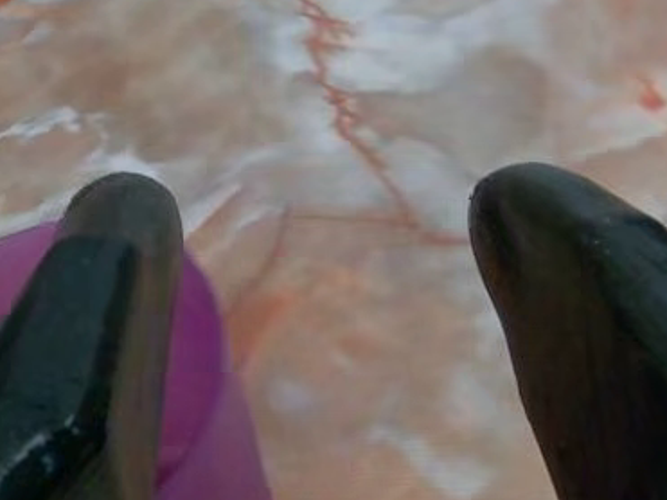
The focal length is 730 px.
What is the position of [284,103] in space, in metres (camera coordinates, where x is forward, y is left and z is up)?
(0.300, 0.021, 0.061)

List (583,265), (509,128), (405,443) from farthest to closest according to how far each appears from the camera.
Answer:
1. (509,128)
2. (405,443)
3. (583,265)

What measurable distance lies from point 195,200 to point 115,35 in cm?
15.6

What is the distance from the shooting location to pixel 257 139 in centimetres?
28.8

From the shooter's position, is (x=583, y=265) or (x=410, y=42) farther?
(x=410, y=42)

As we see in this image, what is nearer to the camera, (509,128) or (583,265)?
(583,265)

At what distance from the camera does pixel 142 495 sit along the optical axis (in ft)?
0.232

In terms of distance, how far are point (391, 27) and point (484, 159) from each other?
0.099 meters

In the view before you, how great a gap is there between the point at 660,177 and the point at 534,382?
0.545 ft

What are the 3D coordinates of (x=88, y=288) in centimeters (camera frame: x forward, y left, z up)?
(6.6, 2.3, -0.4)

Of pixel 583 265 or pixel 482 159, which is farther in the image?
pixel 482 159

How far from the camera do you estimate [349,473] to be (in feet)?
0.618

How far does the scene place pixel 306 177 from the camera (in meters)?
0.267

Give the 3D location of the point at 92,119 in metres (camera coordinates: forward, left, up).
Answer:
(0.321, 0.112, 0.060)

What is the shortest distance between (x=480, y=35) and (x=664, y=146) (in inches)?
3.73

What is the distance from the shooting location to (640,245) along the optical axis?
0.076 meters

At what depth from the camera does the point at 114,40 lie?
36.9 cm

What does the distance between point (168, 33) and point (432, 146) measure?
172 millimetres

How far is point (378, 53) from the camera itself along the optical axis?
312 mm

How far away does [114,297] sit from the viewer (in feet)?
0.215

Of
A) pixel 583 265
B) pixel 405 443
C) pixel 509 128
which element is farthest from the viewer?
pixel 509 128

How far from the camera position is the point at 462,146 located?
0.859ft

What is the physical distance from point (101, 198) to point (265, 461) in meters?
0.124
